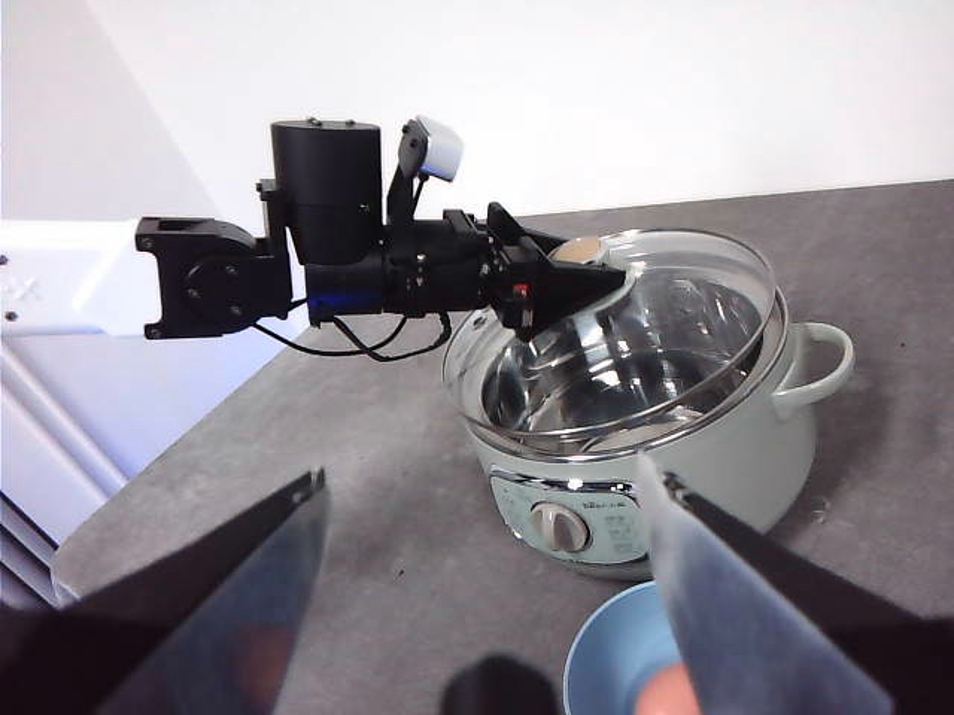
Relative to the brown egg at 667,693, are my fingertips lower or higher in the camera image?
higher
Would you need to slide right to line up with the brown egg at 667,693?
yes
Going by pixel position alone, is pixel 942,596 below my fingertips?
yes
